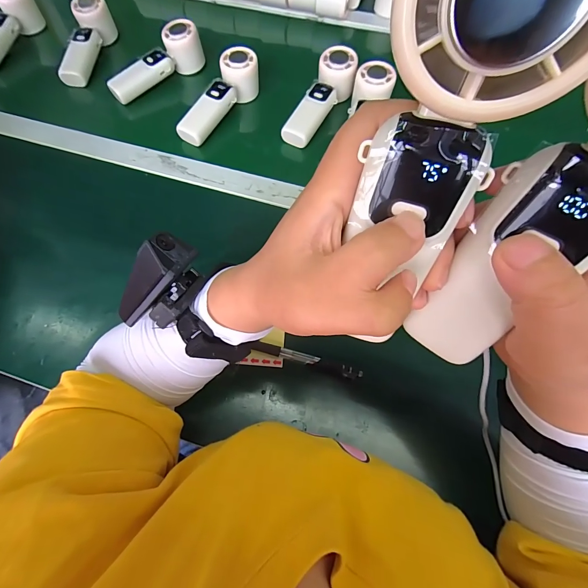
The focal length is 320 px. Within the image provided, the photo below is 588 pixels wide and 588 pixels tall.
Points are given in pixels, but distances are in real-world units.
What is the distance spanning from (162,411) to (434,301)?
8.32 inches

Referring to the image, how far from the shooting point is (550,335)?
0.127 metres

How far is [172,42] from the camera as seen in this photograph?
0.478 metres

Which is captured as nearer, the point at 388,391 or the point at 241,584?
the point at 241,584

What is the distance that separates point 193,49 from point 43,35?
33.6 centimetres

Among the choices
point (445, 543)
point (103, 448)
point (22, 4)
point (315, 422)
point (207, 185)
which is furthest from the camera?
point (22, 4)

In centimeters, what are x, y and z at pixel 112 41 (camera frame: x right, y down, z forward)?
(-32.7, -45.4, 54.2)

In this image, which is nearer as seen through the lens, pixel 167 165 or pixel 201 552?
pixel 201 552

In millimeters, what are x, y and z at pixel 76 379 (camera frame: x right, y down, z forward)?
(-159, 62, 222)

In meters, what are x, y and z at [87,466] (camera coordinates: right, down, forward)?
(-0.117, 0.097, 0.174)

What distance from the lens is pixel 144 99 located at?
0.506 m

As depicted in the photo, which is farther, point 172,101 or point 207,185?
point 172,101

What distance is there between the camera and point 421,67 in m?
0.089

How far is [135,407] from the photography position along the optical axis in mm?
227

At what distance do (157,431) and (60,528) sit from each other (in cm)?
9.1

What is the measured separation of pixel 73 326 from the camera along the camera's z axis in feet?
1.148

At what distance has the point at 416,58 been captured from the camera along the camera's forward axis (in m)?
0.088

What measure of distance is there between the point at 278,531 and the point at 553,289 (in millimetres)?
182

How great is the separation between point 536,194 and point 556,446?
0.157 meters

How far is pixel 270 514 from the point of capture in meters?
0.190

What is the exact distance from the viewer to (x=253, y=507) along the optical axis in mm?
190

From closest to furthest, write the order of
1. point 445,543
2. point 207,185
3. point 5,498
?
point 5,498 < point 445,543 < point 207,185
